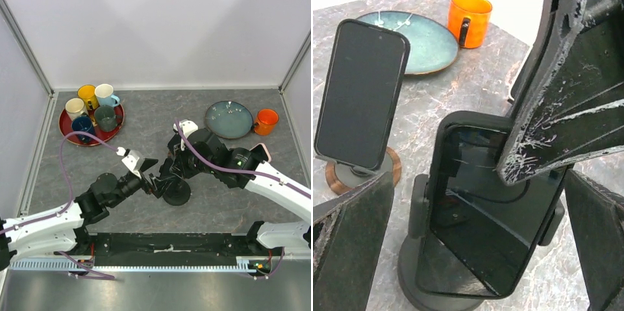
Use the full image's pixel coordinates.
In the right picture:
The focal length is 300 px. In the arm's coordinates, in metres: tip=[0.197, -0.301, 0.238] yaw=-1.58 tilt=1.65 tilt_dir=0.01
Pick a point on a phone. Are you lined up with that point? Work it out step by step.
Phone: at (480, 225)
Where the gripper would land if it went straight down: (470, 204)
Offset right in the image ≈ 0.009 m
Offset up in the image ≈ -0.002 m
Image right, in the arm's axes = (cos(yaw), sin(yaw)) = (cos(-1.58), sin(-1.58)) = (-0.009, -1.000)
Image up, in the arm's axes = (-sin(yaw), cos(yaw)) = (1.000, -0.009)
Move = offset right · image right + offset up · image up = 0.009 · (-0.009, -1.000) + (-0.002) · (1.000, -0.009) = (-0.002, -0.009) m
Goal = tip + move = (0.197, -0.301) + (-0.002, -0.009) = (0.195, -0.310) m
Length of the move = √((-0.002)² + (-0.009)²) = 0.009 m
Lined up (within 0.02 m)? 0.009 < 0.02, so yes
